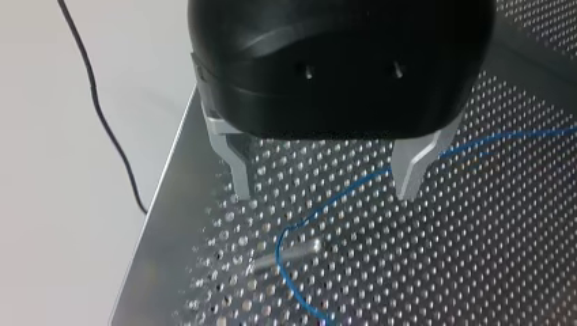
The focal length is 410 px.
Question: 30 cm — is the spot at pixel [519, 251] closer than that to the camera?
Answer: No

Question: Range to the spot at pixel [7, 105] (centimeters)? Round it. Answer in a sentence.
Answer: The distance from the camera to the spot at pixel [7, 105] is 38 cm.

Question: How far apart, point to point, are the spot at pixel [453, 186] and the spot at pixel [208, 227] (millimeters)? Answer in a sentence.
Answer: The distance separating the spot at pixel [453, 186] and the spot at pixel [208, 227] is roughly 321 mm.

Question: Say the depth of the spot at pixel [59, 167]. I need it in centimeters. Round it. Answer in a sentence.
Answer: Seen from the camera, the spot at pixel [59, 167] lies at a depth of 38 cm.

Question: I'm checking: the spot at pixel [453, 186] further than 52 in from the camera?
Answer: No

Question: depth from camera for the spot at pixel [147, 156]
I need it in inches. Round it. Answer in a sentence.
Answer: In this image, the depth of the spot at pixel [147, 156] is roughly 16 in.

